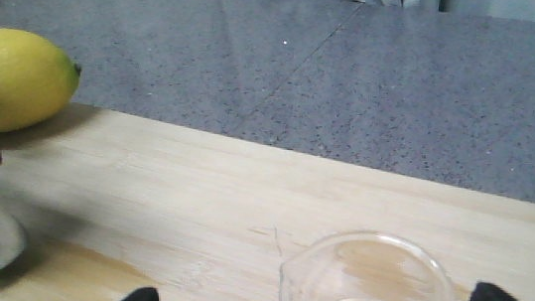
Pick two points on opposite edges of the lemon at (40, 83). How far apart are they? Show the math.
True size ≈ 5.3 cm
Opposite edges: (40, 36), (40, 120)
Apparent size = 120 - 36 = 84 px
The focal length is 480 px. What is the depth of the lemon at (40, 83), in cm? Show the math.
Distance from the camera = focal length * true size / apparent size = 480 * 5.3 / 84 = 30.3 cm
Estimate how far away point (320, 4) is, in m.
0.563
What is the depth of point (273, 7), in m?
0.561
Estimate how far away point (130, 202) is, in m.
0.265
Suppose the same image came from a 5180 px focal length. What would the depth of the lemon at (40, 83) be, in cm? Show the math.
Distance from the camera = focal length * true size / apparent size = 5180 * 5.3 / 84 = 326.8 cm
